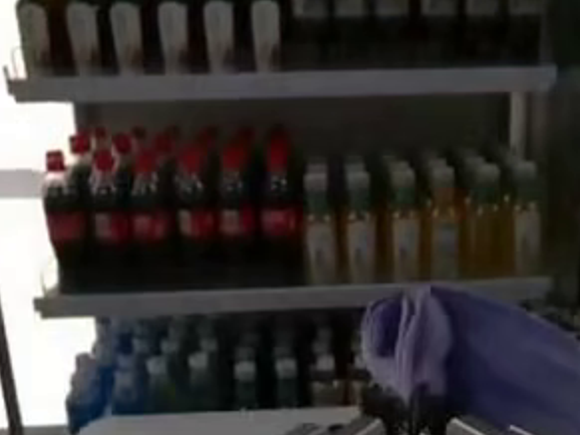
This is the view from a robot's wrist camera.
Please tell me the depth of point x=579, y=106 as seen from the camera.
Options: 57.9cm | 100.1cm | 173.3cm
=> 100.1cm
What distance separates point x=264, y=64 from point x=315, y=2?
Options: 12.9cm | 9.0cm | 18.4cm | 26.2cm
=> 12.9cm
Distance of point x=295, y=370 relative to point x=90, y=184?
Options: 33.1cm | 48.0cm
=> 48.0cm
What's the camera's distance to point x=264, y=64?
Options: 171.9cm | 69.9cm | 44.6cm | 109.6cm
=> 109.6cm
